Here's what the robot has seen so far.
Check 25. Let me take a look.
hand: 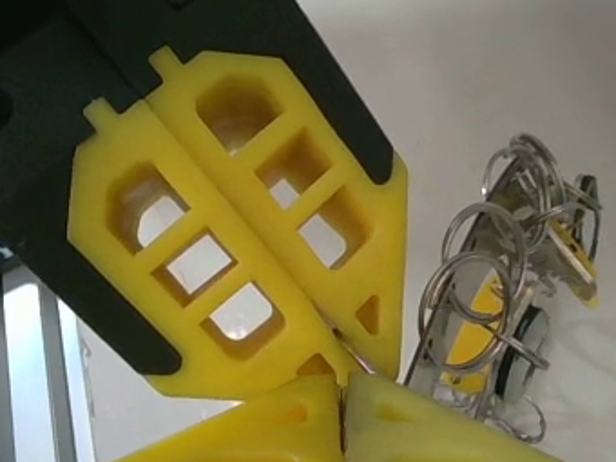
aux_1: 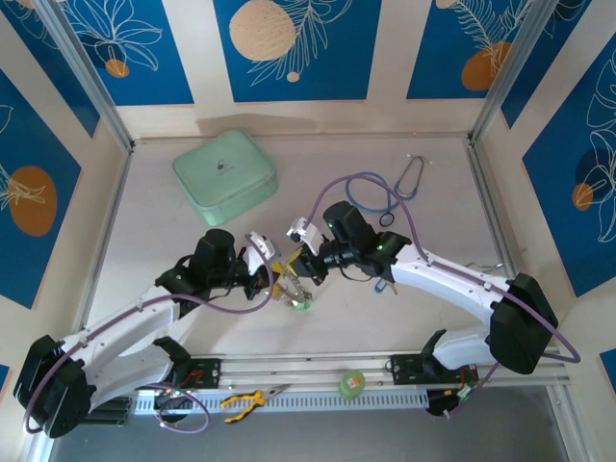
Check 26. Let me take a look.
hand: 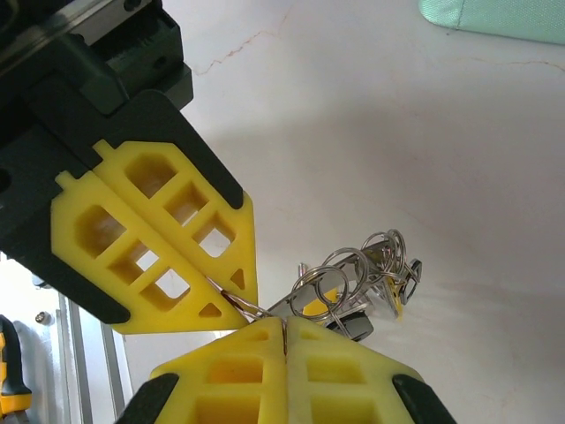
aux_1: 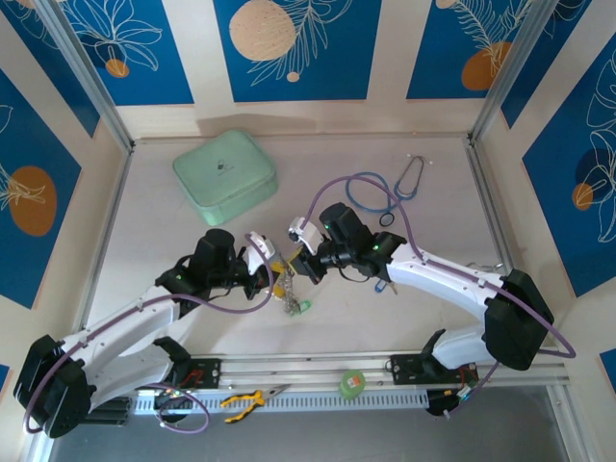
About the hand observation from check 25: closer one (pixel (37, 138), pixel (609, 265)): pixel (37, 138)
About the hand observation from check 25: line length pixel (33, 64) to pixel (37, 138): 10 mm
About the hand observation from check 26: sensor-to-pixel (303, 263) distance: 264 mm
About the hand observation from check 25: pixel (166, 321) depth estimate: 102 mm
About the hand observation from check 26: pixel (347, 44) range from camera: 340 mm
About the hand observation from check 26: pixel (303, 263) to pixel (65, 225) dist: 199 mm
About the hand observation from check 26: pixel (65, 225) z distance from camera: 81 mm
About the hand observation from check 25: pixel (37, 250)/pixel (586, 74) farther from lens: pixel (586, 74)
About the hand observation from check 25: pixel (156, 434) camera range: 299 mm
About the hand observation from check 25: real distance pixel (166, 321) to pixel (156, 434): 212 mm
